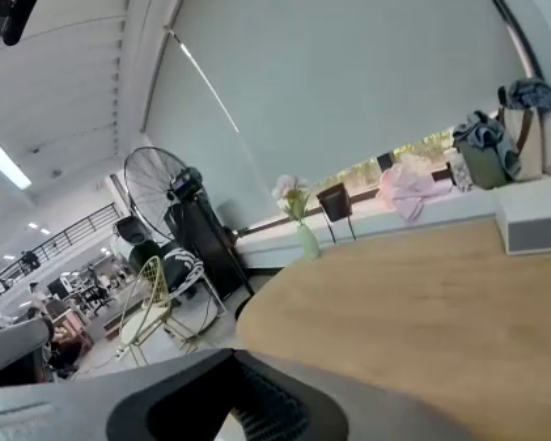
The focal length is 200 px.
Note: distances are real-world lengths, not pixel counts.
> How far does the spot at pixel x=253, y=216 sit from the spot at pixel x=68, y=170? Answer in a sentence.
The actual distance between the spot at pixel x=68, y=170 and the spot at pixel x=253, y=216 is close to 10.9 feet.
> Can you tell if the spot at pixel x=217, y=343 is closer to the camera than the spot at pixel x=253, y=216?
yes
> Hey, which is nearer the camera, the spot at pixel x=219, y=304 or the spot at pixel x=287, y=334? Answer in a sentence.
Comparing how far the spot at pixel x=219, y=304 and the spot at pixel x=287, y=334 are from the camera, the nearer is the spot at pixel x=287, y=334.
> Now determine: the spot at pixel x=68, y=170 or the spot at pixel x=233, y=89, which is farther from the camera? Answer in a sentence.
As for the spot at pixel x=68, y=170 and the spot at pixel x=233, y=89, the farther away is the spot at pixel x=68, y=170.
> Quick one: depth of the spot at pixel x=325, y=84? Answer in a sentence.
Looking through the camera, the spot at pixel x=325, y=84 is about 3.3 feet away.
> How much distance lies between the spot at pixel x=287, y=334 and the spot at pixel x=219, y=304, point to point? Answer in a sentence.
The spot at pixel x=287, y=334 and the spot at pixel x=219, y=304 are 4.3 feet apart.
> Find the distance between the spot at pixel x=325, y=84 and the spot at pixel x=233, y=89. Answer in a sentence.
A string stretched from the spot at pixel x=325, y=84 to the spot at pixel x=233, y=89 would measure 2.3 feet.
